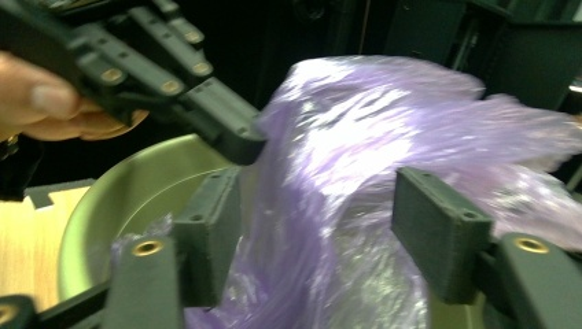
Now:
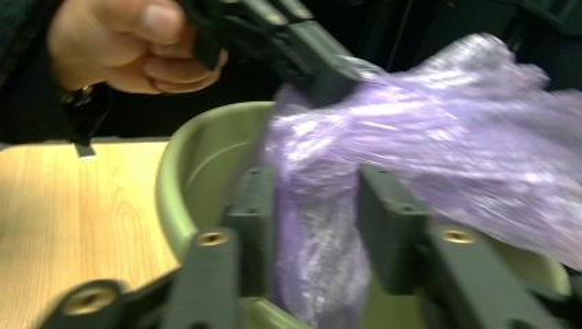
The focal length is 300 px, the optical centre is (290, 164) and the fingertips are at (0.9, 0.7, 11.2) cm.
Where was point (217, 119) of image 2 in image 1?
[146, 161]
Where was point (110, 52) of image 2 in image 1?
[16, 116]
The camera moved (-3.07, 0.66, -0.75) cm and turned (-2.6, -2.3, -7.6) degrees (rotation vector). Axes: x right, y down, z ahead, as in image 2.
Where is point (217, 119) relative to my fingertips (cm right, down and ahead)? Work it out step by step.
Same point in image 1: (146, 161)
Lens distortion: small
Corrected for the turn = (146, 161) rotated by (2.6, 2.3, 7.6) degrees = (163, 130)
Parallax in x = 163 − 217 = -54 px
Pixels from centre = 163 − 290 = -127 px
Depth = (focal length × move right − pixels from centre × move ahead) / parallax = (300 × (-3.07) − (-127) × (-0.75)) / (-54) = (-921 − 95.25) / (-54) = -1016.25 / (-54) = 18.8 cm
Right of the camera = (x − centre x) × depth / focal length = (217 − 290) × 18.8 / 300 = -4.6 cm
Down from the camera = (y − centre y) × depth / focal length = (119 − 164) × 18.8 / 300 = -2.8 cm
Offset = (right, down, depth) − fingertips = (-4.6, -2.8, 18.8) − (0.9, 0.7, 11.2) = (-5.5, -3.5, 7.6) cm
Between the fingers? no
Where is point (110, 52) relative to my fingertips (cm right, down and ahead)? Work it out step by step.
Same point in image 1: (16, 116)
Lens distortion: small
Corrected for the turn = (16, 116) rotated by (2.6, 2.3, 7.6) degrees = (44, 70)
Parallax in x = 44 − 110 = -66 px
Pixels from centre = 44 − 290 = -246 px
Depth = (focal length × move right − pixels from centre × move ahead) / parallax = (300 × (-3.07) − (-246) × (-0.75)) / (-66) = (-921 − 184.5) / (-66) = -1105.5 / (-66) = 16.8 cm
Right of the camera = (x − centre x) × depth / focal length = (110 − 290) × 16.8 / 300 = -10.1 cm
Down from the camera = (y − centre y) × depth / focal length = (52 − 164) × 16.8 / 300 = -6.3 cm
Offset = (right, down, depth) − fingertips = (-10.1, -6.3, 16.8) − (0.9, 0.7, 11.2) = (-11.0, -7.0, 5.6) cm
Between the fingers? no
